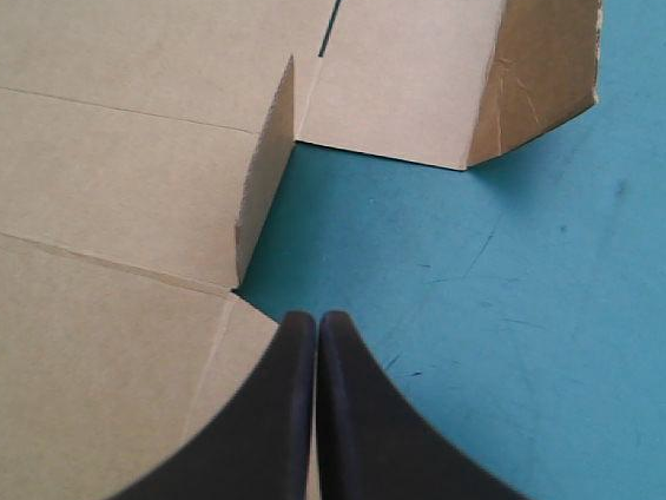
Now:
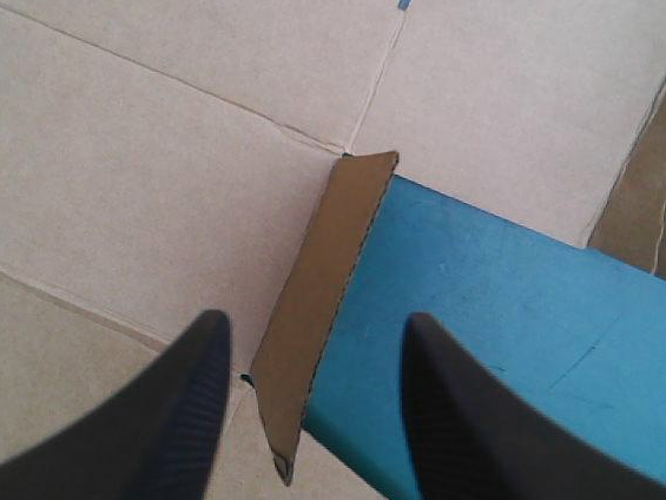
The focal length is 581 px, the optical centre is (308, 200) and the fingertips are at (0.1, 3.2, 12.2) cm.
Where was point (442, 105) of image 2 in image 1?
[353, 102]
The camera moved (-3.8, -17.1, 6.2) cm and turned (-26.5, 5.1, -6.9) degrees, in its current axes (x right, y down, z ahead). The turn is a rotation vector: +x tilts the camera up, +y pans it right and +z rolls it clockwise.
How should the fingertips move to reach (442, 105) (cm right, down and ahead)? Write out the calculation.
Match in image 1: (353, 102)
Lens distortion: small
Corrected for the turn = (353, 102) rotated by (26.5, -5.1, 6.9) degrees = (337, -217)
Parallax in y = -217 - 105 = -322 px
Pixels from centre = -217 - 200 = -417 px
Depth = (focal length * move down - pixels from centre * move ahead) / parallax = (581 * (-17.1) - (-417) * 6.2) / (-322) = (-9935.1 - (-2585.4)) / (-322) = -7349.7 / (-322) = 22.8 cm
Right of the camera = (x - centre x) * depth / focal length = (442 - 308) * 22.8 / 581 = 5.3 cm
Down from the camera = (y - centre y) * depth / focal length = (105 - 200) * 22.8 / 581 = -3.7 cm
From the fingertips = (right, down, depth) - fingertips = (5.3, -3.7, 22.8) - (0.1, 3.2, 12.2) = (5.2, -6.9, 10.6) cm
Would the fingertips close on that exact spot? no
